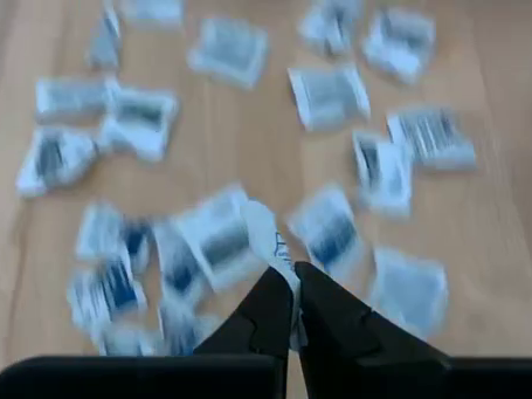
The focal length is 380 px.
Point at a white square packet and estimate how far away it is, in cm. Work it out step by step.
Pixel: (331, 94)
Endpoints: (296, 103), (362, 85)
Apparent size = √((362 - 296)² + (103 - 85)²) = 68 px
Real size ≈ 5.2 cm
Distance from the camera = focal length × real size / apparent size = 380 × 5.2 / 68 = 29.1 cm
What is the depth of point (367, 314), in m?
0.072
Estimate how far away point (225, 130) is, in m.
0.275
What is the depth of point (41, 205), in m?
0.259
